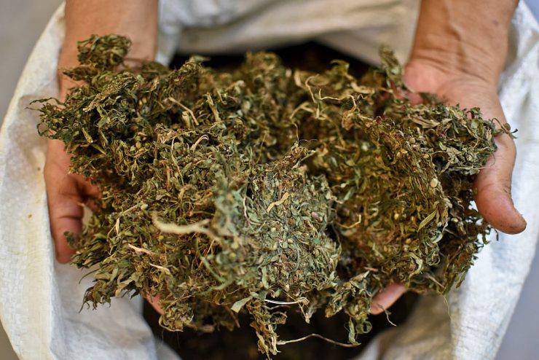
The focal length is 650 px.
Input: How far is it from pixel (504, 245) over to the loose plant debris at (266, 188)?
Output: Around 8.1 in
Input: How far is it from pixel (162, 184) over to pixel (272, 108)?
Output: Around 4.2 in
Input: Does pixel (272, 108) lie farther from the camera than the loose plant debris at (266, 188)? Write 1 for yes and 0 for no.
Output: 1
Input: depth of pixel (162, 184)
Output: Around 15.1 in
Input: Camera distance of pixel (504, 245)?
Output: Around 18.9 in
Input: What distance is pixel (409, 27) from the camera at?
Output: Around 21.2 in
